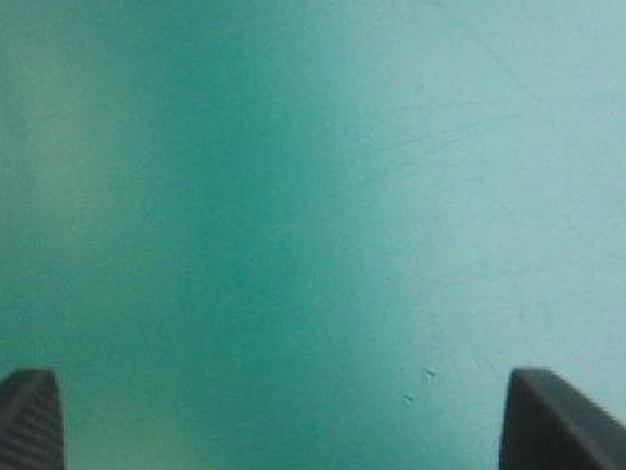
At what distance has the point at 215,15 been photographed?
1.318 ft

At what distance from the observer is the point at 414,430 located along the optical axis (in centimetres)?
33.6

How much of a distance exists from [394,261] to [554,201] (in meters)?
0.071

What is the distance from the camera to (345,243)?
36.1 cm

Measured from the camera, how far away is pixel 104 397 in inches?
14.12

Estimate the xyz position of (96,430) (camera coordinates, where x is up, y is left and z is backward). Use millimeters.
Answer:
(-84, 93, -355)

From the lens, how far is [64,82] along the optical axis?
1.327ft

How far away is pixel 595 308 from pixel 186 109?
201 millimetres

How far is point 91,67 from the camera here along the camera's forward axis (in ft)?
1.327

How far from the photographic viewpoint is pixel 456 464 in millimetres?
330

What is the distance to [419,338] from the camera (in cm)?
34.5

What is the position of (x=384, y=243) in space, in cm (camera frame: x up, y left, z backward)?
(-0.4, -3.1, -35.8)

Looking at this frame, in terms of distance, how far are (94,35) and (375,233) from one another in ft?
0.577

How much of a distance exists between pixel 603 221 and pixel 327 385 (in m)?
0.132

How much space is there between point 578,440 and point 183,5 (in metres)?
0.352

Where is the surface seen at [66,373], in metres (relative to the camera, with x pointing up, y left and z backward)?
(-0.061, 0.109, -0.364)

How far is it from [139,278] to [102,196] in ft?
0.148

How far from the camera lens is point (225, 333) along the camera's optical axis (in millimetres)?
358
